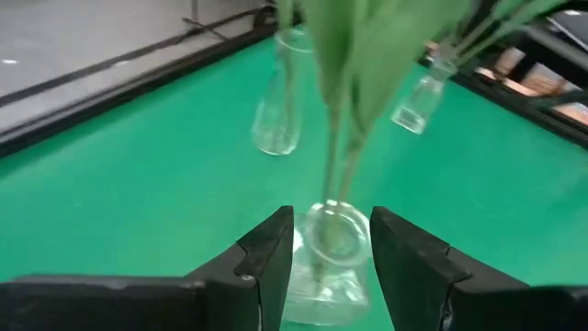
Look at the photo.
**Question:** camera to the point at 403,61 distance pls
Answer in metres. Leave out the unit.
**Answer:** 0.121

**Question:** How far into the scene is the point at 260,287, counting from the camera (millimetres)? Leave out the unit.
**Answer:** 60

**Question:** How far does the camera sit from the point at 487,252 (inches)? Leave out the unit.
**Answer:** 14.4

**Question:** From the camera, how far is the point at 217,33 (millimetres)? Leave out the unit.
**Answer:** 2209

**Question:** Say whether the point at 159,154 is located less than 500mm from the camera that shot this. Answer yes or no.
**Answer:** yes

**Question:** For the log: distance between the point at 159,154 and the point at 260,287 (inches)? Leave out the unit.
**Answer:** 12.9

